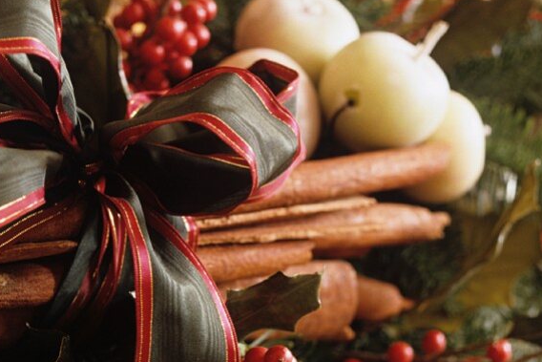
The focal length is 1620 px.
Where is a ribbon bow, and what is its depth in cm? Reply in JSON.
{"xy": [70, 162], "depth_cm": 58.9}
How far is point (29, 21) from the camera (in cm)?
55.6
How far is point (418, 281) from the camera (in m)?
0.768
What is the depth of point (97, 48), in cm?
65.3
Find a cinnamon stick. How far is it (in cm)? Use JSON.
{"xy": [343, 228], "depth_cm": 67.8}
